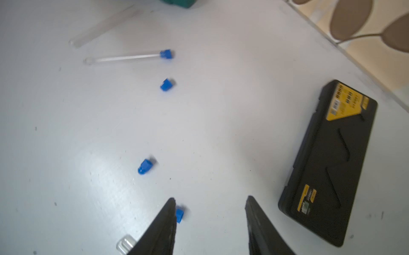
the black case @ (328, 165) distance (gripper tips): 245 mm
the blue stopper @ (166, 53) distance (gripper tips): 282 mm
